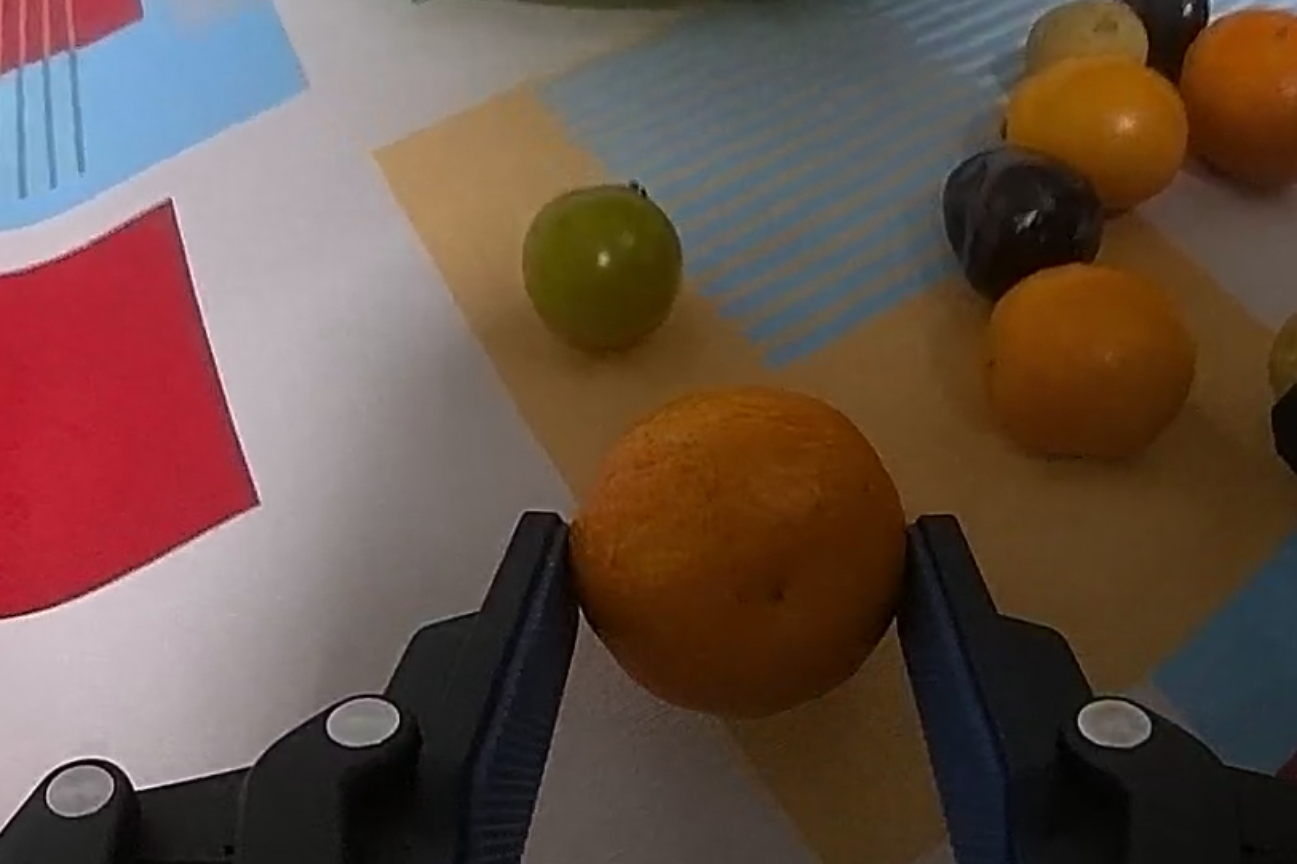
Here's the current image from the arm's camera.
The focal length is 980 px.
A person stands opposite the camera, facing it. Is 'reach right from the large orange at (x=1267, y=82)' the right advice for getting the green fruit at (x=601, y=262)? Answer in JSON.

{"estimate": "yes"}

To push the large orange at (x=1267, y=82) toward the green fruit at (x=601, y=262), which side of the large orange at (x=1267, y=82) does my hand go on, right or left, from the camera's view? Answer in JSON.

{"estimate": "right"}

